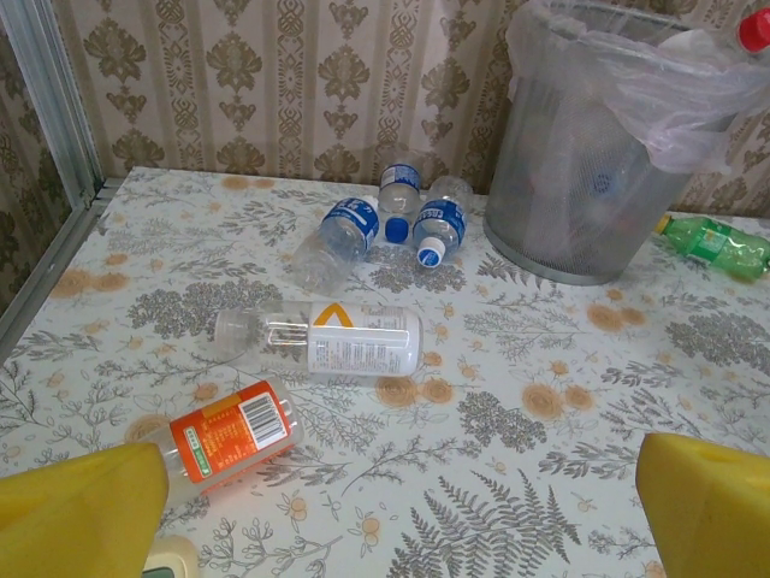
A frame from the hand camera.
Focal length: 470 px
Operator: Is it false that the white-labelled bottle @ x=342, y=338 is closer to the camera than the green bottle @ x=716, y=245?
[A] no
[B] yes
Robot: A
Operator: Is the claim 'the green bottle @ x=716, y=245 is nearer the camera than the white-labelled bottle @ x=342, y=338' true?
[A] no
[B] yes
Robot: A
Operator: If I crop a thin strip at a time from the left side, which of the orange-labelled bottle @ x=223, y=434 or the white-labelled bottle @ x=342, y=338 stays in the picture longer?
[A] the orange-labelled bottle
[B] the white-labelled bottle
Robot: B
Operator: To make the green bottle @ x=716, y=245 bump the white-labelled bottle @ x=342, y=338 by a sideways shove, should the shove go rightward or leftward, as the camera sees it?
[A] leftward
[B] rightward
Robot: A
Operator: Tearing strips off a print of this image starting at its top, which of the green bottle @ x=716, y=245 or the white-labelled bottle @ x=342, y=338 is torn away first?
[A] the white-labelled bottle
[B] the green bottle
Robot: B
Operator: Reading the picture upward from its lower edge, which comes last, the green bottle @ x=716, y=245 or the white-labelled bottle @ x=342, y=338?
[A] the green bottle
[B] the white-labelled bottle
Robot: A
